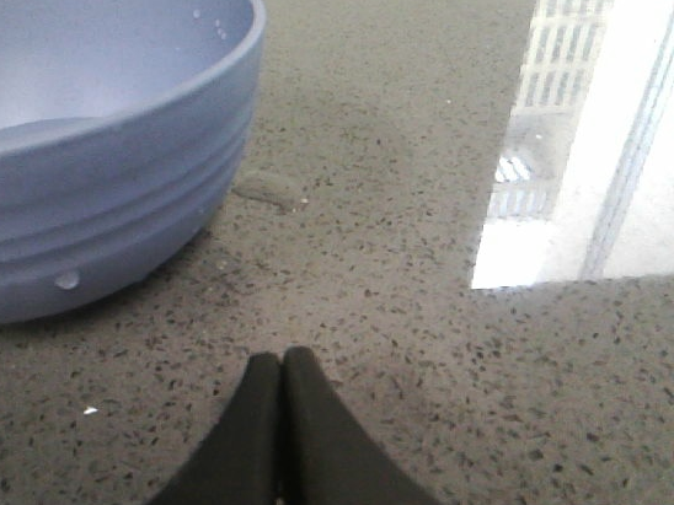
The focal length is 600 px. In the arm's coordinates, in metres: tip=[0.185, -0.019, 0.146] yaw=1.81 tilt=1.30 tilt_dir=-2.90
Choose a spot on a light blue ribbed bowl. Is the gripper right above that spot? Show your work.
Light blue ribbed bowl: pixel (47, 135)
Where the gripper would land: (296, 485)
Offset right in the picture ≈ -0.043 m
Offset up in the picture ≈ 0.028 m
Picture right, in the arm's axes = (cos(yaw), sin(yaw)) = (cos(1.81), sin(1.81)) = (-0.237, 0.972)
Picture up, in the arm's axes = (-sin(yaw), cos(yaw)) = (-0.972, -0.237)
Move = offset right × picture right + offset up × picture up = -0.043 × (-0.237, 0.972) + 0.028 × (-0.972, -0.237) = (-0.017, -0.048) m
New position = tip + move = (0.185, -0.019) + (-0.017, -0.048) = (0.168, -0.067) m
Distance to move = √((-0.017)² + (-0.048)²) = 0.051 m
Lined up (within 0.02 m)? 0.051 ≥ 0.02, so no
